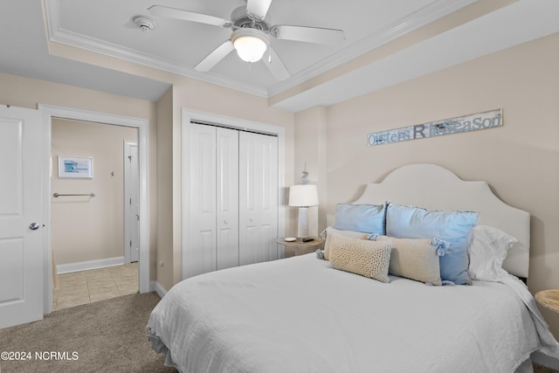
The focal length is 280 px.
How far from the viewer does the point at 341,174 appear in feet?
11.3

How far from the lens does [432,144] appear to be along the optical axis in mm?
2621

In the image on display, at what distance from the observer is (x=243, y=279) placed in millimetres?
1929

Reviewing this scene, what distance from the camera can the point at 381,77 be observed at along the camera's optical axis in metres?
2.75

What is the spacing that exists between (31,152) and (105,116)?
30.9 inches

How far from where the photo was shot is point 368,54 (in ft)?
8.21

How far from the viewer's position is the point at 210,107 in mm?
3260

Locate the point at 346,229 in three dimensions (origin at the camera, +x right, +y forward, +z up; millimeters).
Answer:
(601, 2553, -385)

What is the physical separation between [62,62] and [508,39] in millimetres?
3589

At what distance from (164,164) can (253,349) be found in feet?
8.55

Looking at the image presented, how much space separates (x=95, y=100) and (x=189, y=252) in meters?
1.97

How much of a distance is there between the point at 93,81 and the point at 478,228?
3.70 metres

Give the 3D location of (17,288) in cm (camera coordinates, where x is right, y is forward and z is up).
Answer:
(-243, 263, -95)

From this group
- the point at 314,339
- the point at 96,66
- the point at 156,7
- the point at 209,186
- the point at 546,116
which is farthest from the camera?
the point at 209,186

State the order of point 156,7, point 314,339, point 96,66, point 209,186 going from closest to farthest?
point 314,339, point 156,7, point 96,66, point 209,186

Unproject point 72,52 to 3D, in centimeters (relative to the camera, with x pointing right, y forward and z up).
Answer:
(-178, 245, 115)

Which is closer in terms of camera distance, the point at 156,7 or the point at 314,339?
the point at 314,339

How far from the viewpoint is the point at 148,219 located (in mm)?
3455

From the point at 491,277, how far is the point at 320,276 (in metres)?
1.12

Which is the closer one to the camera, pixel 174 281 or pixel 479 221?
pixel 479 221

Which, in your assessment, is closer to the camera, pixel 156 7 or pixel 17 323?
pixel 156 7

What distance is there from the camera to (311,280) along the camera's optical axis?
189cm

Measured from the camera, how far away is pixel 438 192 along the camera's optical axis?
2473 millimetres
